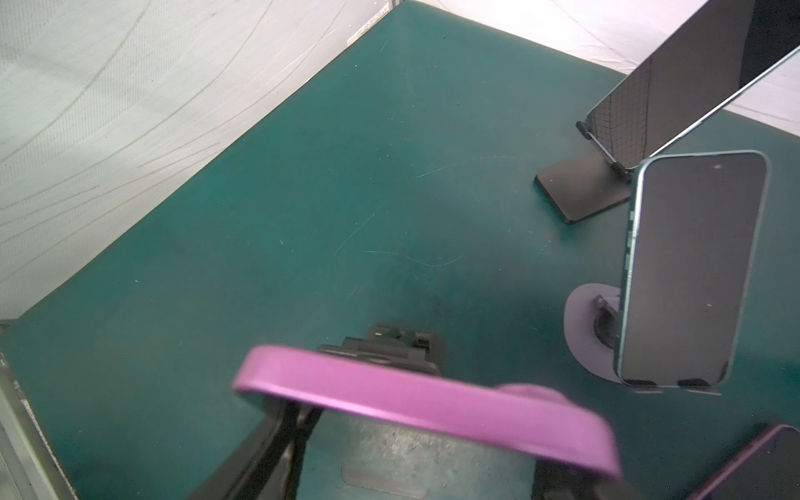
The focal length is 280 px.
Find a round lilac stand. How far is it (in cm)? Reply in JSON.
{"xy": [584, 329], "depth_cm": 26.2}
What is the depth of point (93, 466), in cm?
23.5
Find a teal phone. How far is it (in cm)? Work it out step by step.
Pixel: (688, 268)
Edge pixels: (661, 386), (706, 153)
Size in pixels = √((706 − 661)² + (386 − 153)²) = 237 px
Real size ≈ 14.7 cm
Distance = focal length × real size ÷ size in pixels = 280 × 14.7 ÷ 237 = 17.4 cm
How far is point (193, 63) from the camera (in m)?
0.345
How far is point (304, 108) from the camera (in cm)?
41.5
